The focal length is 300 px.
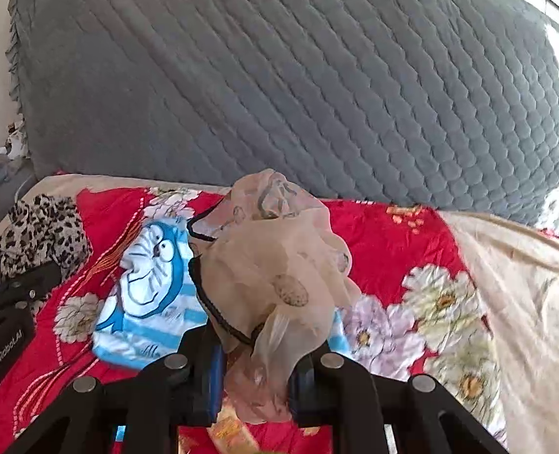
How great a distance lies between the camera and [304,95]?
0.566 metres

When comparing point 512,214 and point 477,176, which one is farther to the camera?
point 512,214

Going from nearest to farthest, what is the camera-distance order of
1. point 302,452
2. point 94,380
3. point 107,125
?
point 94,380
point 302,452
point 107,125

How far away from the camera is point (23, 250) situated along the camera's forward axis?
0.441 feet

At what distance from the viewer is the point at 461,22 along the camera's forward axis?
1.468 feet

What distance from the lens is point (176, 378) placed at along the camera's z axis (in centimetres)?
6.7

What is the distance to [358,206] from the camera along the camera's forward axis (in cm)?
59.9

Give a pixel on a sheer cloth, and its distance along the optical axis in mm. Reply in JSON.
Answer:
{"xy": [277, 264], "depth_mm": 83}

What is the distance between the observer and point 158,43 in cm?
50.2

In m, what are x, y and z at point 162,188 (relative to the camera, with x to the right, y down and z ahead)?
(-0.251, -0.084, 0.609)

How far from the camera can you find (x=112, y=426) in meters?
0.058

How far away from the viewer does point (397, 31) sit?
18.74 inches

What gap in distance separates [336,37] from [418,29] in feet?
0.581

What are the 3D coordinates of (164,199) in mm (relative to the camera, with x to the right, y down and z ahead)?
(-228, -55, 568)

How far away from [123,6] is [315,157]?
0.547 meters

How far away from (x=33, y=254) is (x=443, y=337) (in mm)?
485

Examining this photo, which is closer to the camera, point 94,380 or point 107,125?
point 94,380

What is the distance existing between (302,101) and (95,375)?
60.3 cm
